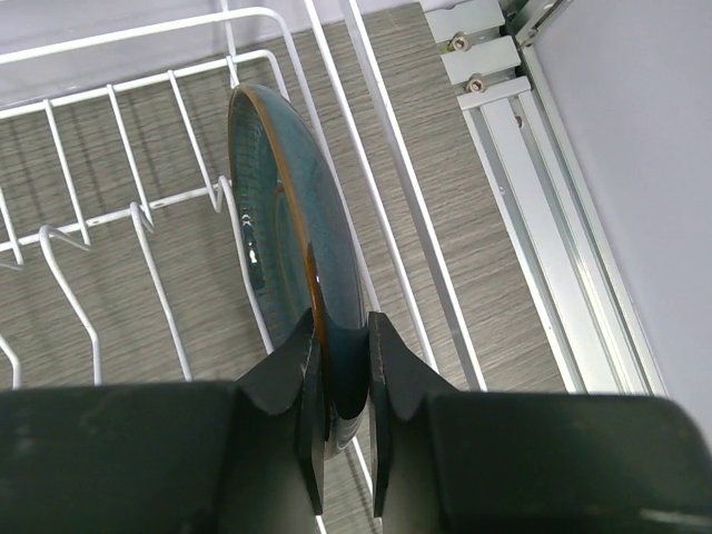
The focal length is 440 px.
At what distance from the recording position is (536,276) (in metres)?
0.279

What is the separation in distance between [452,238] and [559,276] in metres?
0.083

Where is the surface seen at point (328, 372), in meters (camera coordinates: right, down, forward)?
(-0.007, 0.026, 0.106)

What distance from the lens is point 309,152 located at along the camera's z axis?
115 mm

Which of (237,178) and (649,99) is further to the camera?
(649,99)

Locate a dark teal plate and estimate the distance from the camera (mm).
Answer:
[292,189], 110 mm

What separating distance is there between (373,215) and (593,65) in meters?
0.178

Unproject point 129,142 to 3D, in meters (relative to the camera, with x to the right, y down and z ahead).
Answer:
(-0.121, -0.066, 0.230)

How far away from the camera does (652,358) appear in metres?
0.312

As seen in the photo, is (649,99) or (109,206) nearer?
(109,206)

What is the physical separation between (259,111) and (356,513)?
0.214 metres

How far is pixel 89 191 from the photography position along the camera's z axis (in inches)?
8.87

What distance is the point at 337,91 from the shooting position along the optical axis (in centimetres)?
24.1

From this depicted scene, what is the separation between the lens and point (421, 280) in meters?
0.252

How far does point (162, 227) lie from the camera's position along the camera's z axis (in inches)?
9.09

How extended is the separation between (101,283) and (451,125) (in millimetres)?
215

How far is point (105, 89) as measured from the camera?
227mm

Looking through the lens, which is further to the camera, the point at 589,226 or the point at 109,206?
the point at 589,226
